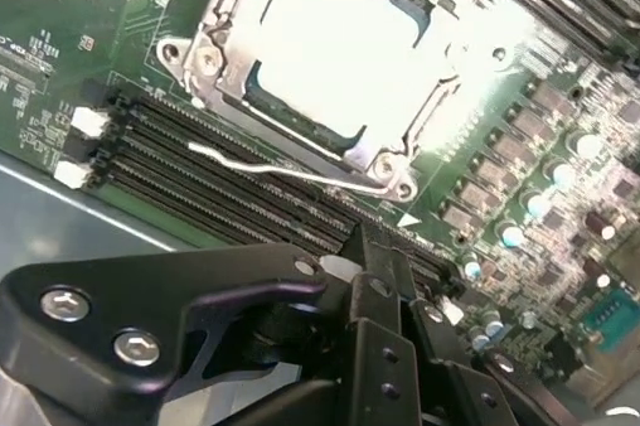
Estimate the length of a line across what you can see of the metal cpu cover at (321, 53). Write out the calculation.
Real size ≈ 8.2 cm
Edges: (205, 8), (443, 101)
Size in pixels = √((443 − 205)² + (101 − 8)²) = 256 px
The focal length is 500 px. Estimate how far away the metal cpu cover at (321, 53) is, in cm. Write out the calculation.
Distance = focal length × real size ÷ size in pixels = 500 × 8.2 ÷ 256 = 16.0 cm
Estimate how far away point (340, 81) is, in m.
0.163
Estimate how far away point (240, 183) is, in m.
0.187
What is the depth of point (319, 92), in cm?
16.5
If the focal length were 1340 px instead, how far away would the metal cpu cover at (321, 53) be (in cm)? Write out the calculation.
Distance = focal length × real size ÷ size in pixels = 1340 × 8.2 ÷ 256 = 42.9 cm
